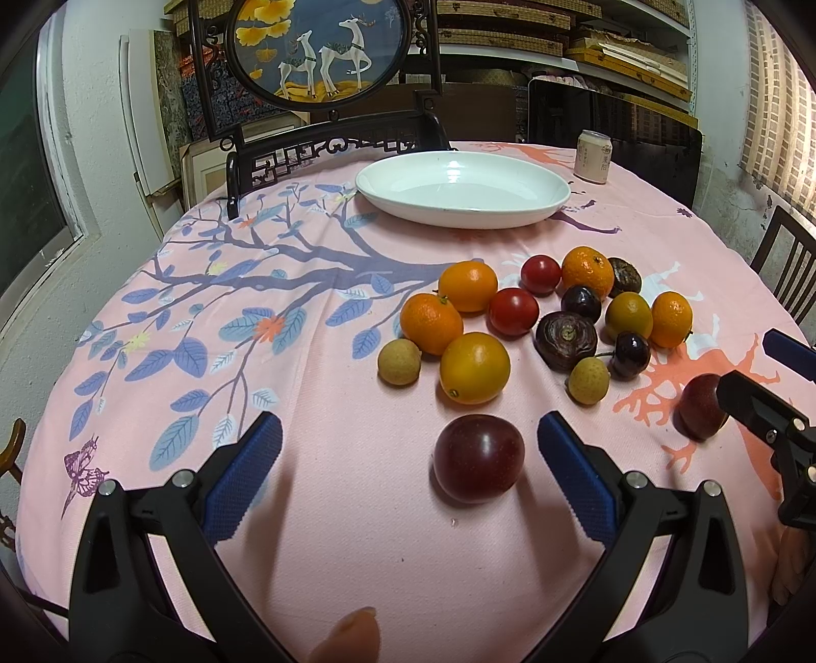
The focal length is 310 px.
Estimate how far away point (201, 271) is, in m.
0.285
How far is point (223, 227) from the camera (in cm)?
36.9
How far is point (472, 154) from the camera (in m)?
0.427
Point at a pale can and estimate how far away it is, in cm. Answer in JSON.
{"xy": [593, 157], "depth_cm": 41.1}
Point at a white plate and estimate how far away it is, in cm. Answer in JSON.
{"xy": [449, 189], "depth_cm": 37.5}
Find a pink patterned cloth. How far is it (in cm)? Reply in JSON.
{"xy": [273, 309], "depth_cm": 22.7}
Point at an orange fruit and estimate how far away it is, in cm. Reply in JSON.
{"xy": [429, 319], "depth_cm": 17.1}
